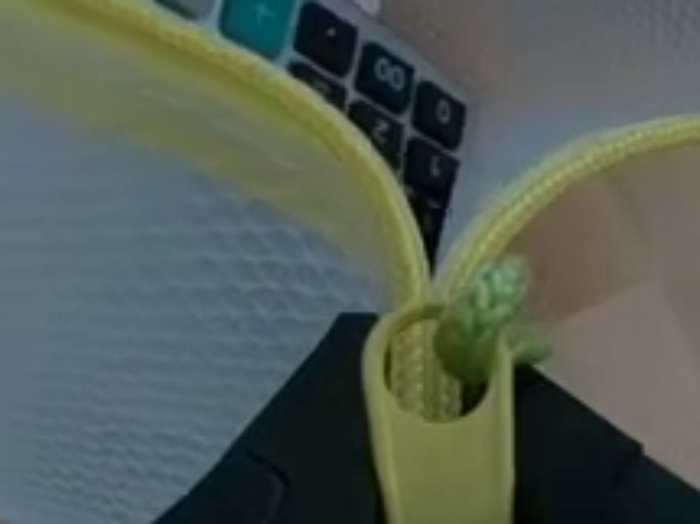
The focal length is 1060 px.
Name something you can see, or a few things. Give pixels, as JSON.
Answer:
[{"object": "calculator", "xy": [310, 47]}]

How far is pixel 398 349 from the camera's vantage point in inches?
3.65

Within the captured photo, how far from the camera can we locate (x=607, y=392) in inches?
11.89

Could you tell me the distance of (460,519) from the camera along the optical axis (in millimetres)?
72

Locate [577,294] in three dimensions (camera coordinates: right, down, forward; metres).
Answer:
(0.064, 0.009, 0.306)

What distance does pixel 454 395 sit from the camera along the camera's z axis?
0.087 m

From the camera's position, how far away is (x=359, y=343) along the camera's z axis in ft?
0.311

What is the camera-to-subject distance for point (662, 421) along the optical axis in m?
0.303

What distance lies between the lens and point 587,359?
11.93 inches

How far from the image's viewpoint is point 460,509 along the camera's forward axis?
7.2 cm

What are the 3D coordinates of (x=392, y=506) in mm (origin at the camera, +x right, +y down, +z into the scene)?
(3, 16, 70)
